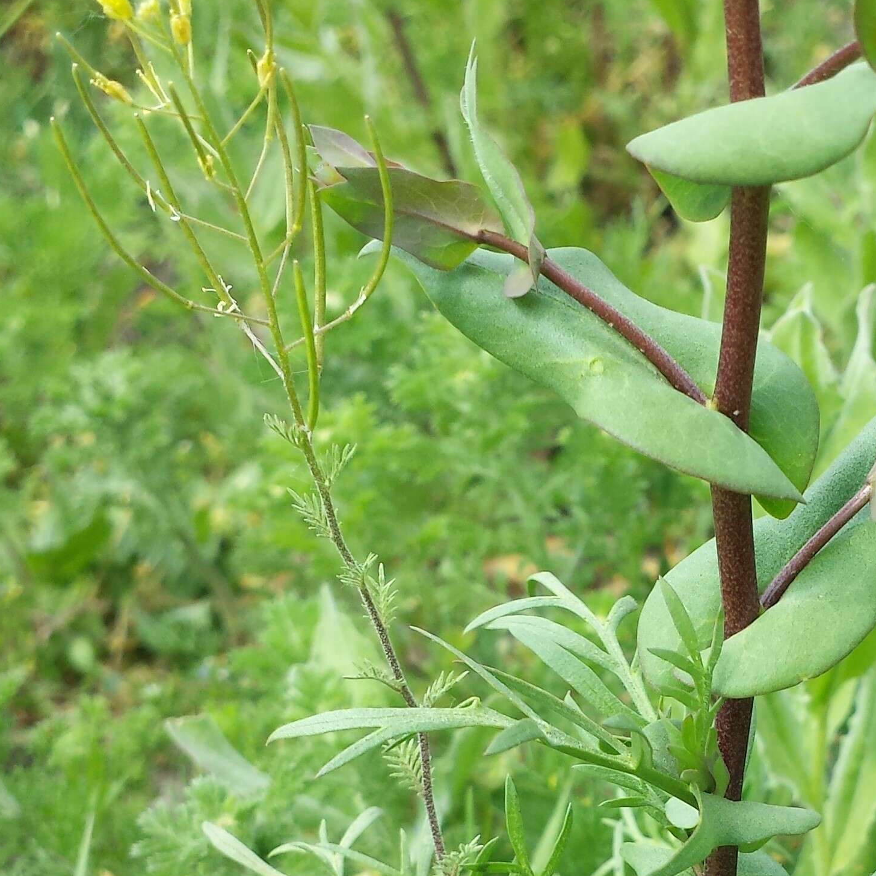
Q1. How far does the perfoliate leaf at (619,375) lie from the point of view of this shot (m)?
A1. 0.229

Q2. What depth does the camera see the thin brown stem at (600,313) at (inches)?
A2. 9.3

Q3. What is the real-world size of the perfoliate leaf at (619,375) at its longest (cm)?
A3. 3.6

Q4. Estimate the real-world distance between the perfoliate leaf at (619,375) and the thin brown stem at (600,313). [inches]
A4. 0.4

